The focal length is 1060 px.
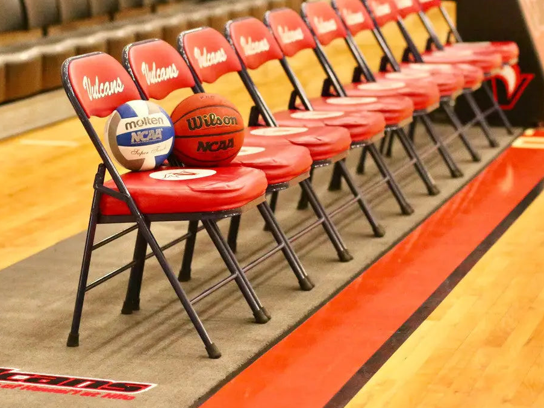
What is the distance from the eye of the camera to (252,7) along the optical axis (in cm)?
906

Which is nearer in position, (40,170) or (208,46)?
(208,46)

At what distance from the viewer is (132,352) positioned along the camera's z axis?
3.24m

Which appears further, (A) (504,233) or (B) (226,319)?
(A) (504,233)

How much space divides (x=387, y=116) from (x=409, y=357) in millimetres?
1706

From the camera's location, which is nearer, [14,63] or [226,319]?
[226,319]

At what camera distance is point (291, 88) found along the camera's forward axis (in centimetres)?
825

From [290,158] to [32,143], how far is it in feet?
10.6

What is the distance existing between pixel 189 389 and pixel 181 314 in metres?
0.66

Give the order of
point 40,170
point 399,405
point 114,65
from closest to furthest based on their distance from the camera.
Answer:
point 399,405, point 114,65, point 40,170

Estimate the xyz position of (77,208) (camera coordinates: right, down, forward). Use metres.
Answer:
(-0.92, 0.02, 5.01)

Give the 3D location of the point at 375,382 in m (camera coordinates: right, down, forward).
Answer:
(0.29, 0.50, 3.02)

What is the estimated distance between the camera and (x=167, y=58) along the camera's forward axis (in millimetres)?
3814

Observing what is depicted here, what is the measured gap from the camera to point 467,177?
5.44m

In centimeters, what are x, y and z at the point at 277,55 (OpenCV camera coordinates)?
(2, -65, 461)

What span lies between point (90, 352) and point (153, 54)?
44.1 inches

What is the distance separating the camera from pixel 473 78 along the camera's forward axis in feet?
18.5

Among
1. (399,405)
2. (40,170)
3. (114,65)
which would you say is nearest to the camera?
(399,405)

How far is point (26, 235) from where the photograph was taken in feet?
15.0

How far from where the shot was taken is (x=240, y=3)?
29.7ft

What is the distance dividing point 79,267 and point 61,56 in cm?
309

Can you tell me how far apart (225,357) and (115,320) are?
51cm

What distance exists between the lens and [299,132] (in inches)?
164
